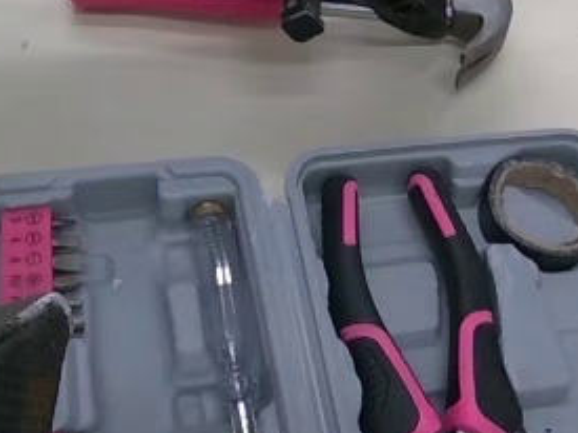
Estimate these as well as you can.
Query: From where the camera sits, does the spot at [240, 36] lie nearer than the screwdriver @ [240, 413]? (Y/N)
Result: N
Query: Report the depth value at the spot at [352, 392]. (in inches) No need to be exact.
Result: 9
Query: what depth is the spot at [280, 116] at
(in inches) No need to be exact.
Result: 12
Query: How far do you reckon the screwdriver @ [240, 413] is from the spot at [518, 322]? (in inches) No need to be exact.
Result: 4
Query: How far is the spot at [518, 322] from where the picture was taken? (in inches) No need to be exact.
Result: 10
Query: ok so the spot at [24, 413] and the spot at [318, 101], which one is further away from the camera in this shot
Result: spot at [318, 101]
